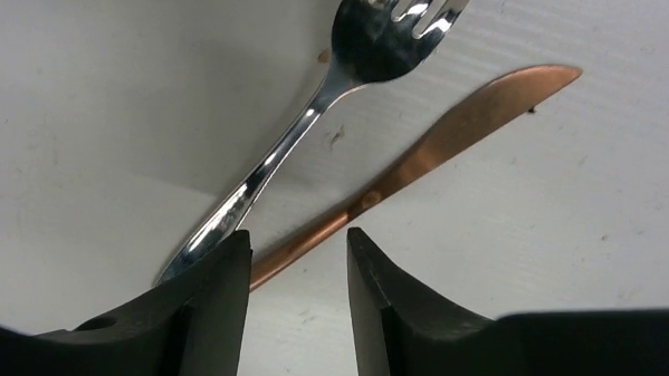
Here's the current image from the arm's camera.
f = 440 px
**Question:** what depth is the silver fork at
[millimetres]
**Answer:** Approx. 127 mm

